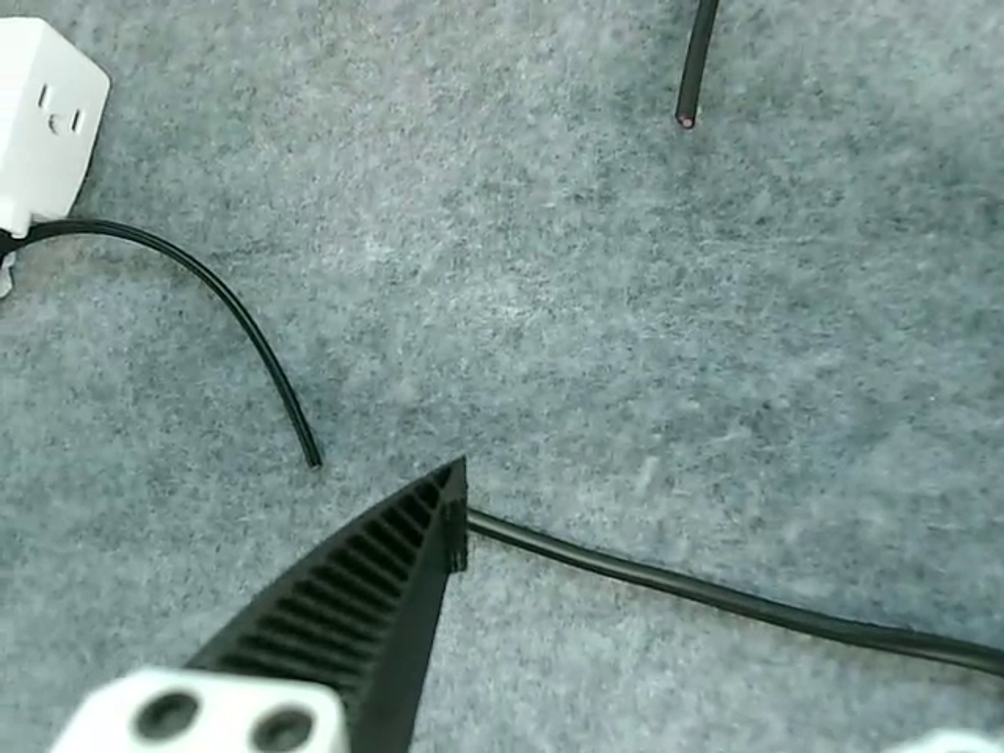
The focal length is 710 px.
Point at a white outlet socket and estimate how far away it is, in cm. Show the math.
Location: (54, 93)
Endpoints: (54, 32), (54, 218)
Apparent span = 218 - 32 = 186 px
True span ~ 4.9 cm
Distance = focal length * true span / apparent span = 710 * 4.9 / 186 = 18.7 cm
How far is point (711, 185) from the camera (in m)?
0.175
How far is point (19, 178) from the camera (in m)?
0.185
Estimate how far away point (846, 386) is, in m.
0.164
